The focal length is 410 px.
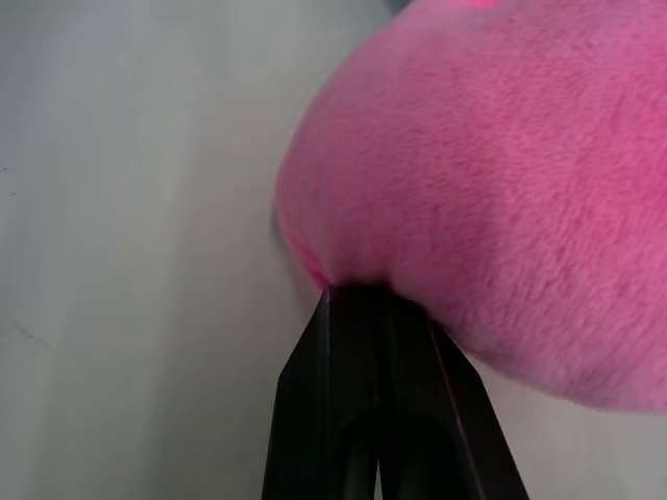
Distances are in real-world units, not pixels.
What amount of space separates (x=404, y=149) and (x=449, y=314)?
1.05 inches

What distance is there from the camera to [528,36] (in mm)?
63

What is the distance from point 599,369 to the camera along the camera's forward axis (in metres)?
0.059

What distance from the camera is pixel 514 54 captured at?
2.44 inches

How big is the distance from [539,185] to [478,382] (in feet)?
0.100

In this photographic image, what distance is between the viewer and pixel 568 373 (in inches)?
2.43

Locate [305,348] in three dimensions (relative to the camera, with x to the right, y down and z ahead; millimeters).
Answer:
(-4, 16, 65)

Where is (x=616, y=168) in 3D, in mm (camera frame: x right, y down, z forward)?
(40, -11, 56)

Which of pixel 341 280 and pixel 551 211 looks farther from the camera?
pixel 341 280

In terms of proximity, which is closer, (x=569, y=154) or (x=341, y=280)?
(x=569, y=154)

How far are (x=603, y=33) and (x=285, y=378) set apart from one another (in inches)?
2.75

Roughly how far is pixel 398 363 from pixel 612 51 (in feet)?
0.180

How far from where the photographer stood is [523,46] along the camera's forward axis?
0.062 metres

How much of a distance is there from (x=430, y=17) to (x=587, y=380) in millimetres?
68

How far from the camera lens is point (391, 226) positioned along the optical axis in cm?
6.5

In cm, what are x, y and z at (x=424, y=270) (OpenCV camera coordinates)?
(1.5, 0.3, 6.3)

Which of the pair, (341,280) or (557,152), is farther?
(341,280)

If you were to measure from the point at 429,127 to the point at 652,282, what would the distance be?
0.121 ft

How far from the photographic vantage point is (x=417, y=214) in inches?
2.44

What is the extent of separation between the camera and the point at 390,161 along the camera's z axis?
0.214 ft

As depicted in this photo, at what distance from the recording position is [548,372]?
0.063 m
